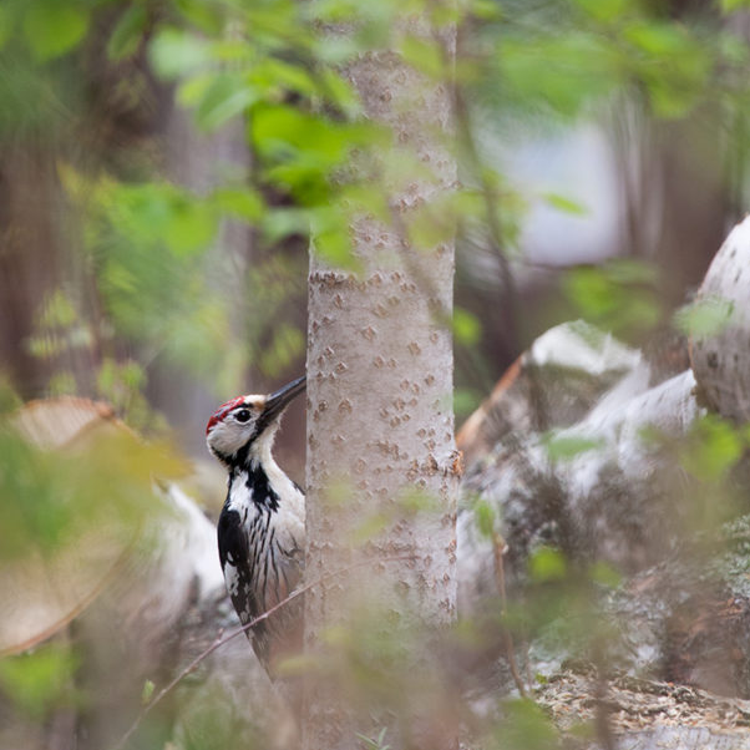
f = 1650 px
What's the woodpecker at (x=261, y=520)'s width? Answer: 0.07m
